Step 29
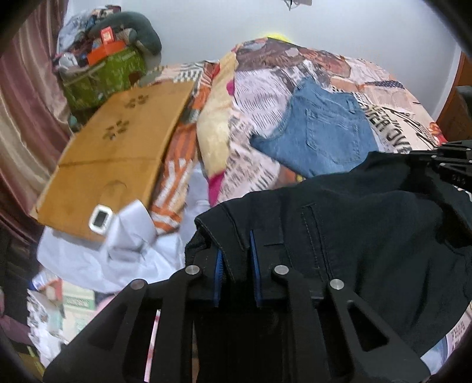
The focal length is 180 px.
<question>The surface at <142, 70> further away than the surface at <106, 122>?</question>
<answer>yes</answer>
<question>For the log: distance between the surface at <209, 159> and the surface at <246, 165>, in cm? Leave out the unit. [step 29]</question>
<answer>6</answer>
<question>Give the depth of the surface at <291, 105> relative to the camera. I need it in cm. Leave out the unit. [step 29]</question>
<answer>34</answer>
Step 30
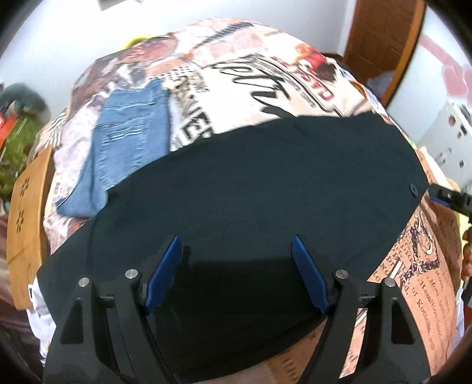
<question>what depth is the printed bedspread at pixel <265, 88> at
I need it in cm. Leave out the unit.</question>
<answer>26</answer>
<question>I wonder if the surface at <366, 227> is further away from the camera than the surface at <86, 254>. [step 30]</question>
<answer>no</answer>
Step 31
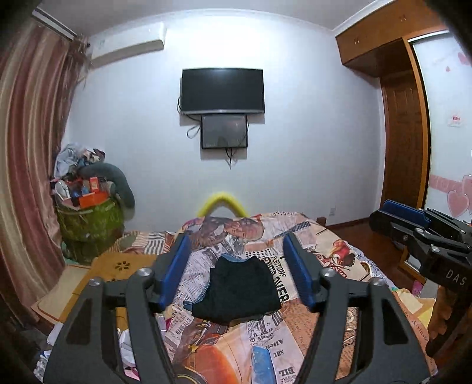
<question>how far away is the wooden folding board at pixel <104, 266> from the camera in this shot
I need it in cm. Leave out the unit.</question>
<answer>63</answer>
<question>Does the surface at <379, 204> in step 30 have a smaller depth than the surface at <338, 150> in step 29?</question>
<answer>yes</answer>
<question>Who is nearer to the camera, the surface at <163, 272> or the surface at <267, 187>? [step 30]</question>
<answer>surface at <163, 272></answer>
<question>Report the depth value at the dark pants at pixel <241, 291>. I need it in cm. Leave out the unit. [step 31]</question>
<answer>51</answer>
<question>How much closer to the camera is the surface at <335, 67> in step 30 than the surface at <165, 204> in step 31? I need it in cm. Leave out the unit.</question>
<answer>130</answer>
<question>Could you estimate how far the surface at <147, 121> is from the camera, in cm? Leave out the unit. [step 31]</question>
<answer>144</answer>
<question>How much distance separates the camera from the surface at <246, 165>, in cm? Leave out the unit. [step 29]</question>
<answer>23</answer>
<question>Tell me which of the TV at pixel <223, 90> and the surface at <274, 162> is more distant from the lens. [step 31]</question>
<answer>surface at <274, 162></answer>
